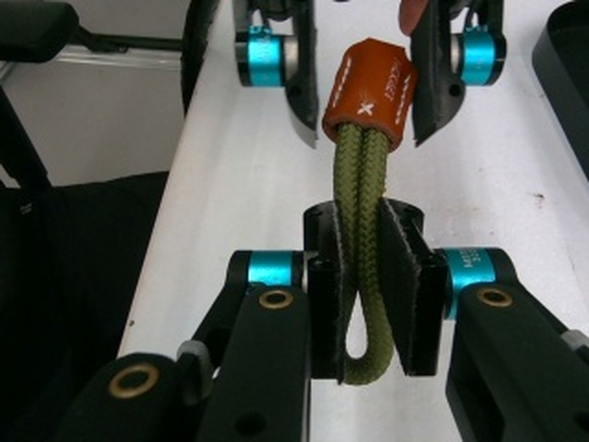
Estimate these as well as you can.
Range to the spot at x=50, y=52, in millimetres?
421

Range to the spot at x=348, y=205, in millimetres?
92

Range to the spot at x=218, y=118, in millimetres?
320

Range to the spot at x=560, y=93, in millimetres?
307

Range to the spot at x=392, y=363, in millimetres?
209

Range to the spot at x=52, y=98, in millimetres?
1424

